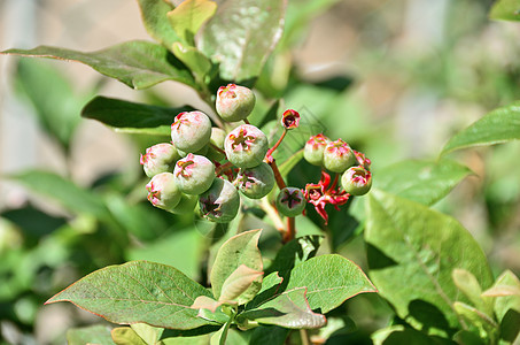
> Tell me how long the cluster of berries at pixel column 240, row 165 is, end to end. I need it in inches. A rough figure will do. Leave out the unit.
2
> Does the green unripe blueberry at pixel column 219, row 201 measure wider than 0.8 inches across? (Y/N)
N
